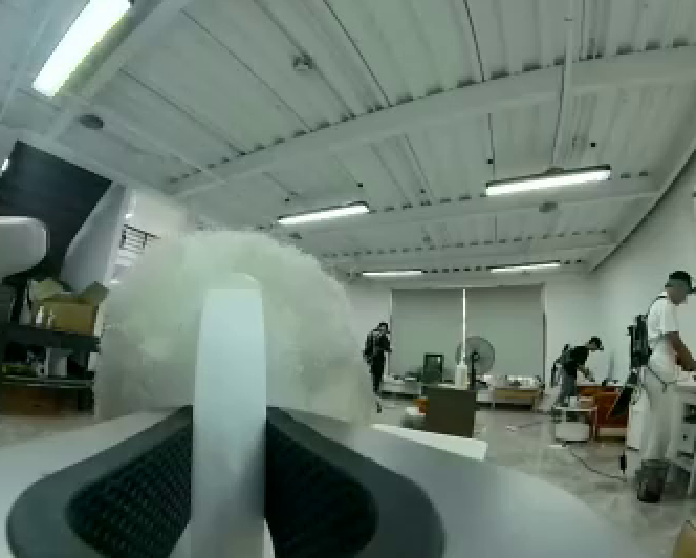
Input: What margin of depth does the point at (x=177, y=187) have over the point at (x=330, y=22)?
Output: 1.87 m
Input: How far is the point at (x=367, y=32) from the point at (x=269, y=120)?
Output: 1.18 m
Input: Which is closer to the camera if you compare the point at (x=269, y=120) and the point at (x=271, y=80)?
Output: the point at (x=271, y=80)
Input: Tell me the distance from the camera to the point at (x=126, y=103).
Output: 2.07 m
